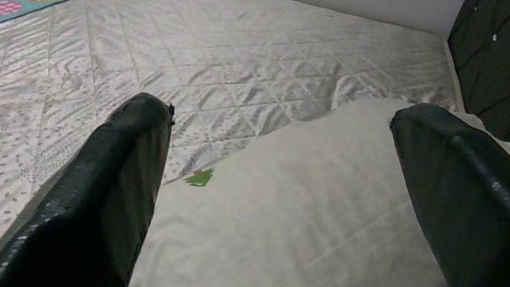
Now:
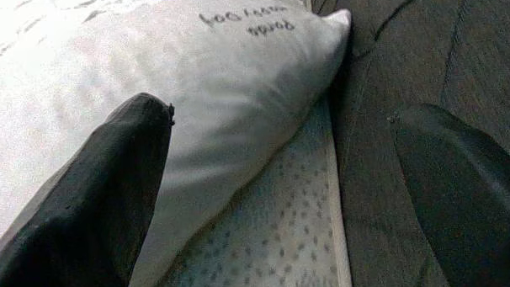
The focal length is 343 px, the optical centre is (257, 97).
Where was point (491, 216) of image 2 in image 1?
on the gripper
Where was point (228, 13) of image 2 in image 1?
hidden
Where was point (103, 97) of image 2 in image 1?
[329, 242]
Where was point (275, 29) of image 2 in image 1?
hidden
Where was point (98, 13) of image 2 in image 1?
[256, 90]
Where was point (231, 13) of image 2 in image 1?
hidden
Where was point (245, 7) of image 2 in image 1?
hidden
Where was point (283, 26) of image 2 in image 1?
hidden
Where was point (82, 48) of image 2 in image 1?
[296, 174]
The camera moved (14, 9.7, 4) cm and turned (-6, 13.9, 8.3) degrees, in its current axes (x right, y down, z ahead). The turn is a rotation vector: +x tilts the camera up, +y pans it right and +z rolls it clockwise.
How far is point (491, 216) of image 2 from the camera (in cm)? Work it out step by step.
Match in image 1: it moves with the camera, so can't triangulate
Depth by eye ≈ 6.3 cm
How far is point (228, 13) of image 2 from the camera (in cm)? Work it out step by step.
Match in image 1: hidden, so can't triangulate
Depth by eye ≈ 45.1 cm
